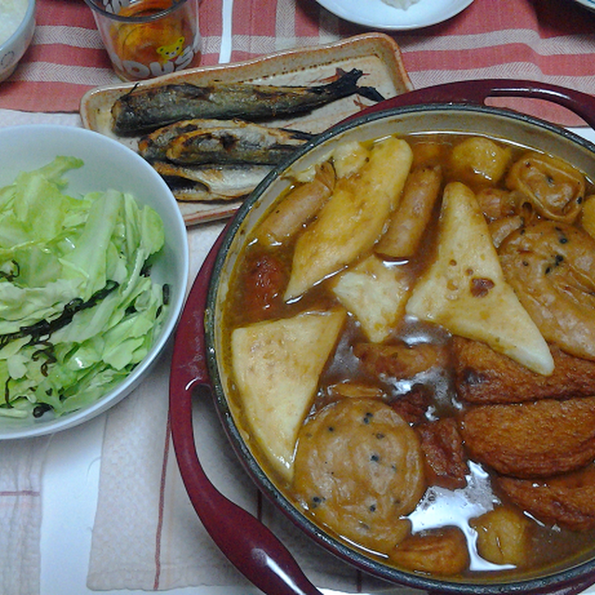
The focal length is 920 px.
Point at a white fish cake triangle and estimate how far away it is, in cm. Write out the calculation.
Pixel: (475, 286)
Edge pixels: (445, 188), (542, 374)
Span in the image = √((542 − 445)² + (374 − 188)²) = 210 px
Physical span ≈ 10.5 cm
Depth = focal length × physical span ÷ span in the image = 920 × 10.5 ÷ 210 = 46.0 cm
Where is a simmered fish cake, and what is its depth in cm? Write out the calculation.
Pixel: (361, 471)
Edge pixels: (338, 401), (385, 549)
Span in the image = √((385 − 338)² + (549 − 401)²) = 155 px
Physical span ≈ 7.5 cm
Depth = focal length × physical span ÷ span in the image = 920 × 7.5 ÷ 155 = 44.5 cm
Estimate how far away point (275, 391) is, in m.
0.454
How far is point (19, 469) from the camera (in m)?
0.509
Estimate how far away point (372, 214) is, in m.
0.481
